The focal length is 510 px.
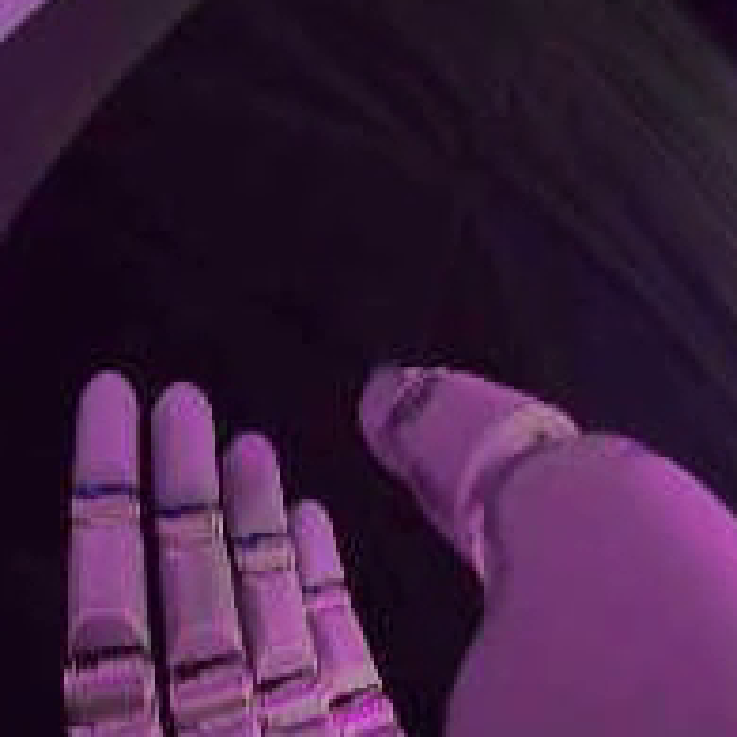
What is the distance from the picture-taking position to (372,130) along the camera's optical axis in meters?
0.921

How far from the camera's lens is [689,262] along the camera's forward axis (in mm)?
1125

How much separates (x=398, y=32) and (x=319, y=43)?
19.4 centimetres

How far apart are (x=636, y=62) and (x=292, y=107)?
1195mm

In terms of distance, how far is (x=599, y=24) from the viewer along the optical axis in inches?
57.72

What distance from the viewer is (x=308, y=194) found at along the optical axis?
32.20 inches

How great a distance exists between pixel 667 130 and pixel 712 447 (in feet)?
2.799

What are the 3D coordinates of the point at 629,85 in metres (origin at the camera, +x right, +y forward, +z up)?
(0.720, 1.371, 0.728)

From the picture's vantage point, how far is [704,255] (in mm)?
1170

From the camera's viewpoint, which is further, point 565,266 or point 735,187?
point 735,187

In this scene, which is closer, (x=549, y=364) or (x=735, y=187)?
(x=549, y=364)

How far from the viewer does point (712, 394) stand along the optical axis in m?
0.976

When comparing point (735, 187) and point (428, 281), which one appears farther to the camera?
point (735, 187)

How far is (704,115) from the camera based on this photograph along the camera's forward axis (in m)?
1.524

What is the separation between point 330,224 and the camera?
809 millimetres

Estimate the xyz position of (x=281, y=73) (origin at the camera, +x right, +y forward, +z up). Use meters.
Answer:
(-0.164, 0.908, 0.429)

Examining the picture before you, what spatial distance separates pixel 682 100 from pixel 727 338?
81.4 centimetres

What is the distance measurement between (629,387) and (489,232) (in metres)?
0.350

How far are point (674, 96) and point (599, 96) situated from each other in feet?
1.508

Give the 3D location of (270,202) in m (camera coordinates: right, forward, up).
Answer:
(-0.150, 0.787, 0.205)

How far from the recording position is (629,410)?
0.874 meters
